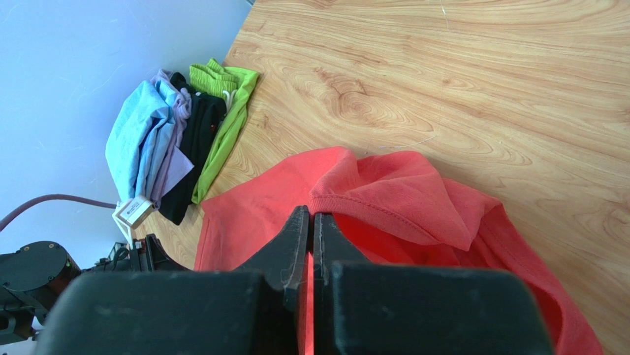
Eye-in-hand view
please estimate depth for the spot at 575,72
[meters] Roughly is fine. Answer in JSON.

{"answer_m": 0.25}

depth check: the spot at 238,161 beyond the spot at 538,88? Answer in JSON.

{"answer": true}

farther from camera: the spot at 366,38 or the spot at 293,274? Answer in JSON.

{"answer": "spot at 366,38"}

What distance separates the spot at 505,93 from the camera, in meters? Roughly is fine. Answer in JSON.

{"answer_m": 0.29}

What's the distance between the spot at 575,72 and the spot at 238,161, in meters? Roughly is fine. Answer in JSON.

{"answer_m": 0.46}

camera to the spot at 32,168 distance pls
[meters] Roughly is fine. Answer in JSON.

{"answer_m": 0.68}

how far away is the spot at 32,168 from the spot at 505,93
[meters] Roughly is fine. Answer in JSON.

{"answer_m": 0.87}

